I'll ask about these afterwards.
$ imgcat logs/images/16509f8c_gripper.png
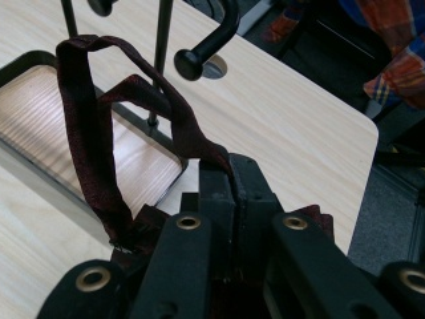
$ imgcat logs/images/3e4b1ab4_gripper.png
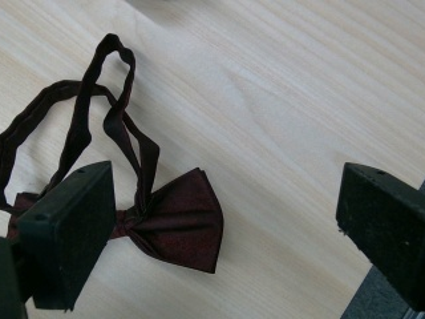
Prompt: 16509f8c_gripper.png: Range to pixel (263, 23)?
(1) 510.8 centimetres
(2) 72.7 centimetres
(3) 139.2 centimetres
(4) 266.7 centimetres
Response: 3

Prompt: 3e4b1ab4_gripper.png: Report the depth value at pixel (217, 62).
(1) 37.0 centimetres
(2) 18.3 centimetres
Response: 2

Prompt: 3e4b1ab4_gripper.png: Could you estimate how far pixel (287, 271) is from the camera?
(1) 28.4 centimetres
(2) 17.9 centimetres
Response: 2

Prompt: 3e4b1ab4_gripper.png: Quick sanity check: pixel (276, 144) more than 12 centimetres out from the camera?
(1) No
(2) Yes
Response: 2

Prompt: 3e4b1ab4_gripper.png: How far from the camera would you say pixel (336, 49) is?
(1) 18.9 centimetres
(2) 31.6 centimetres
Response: 1

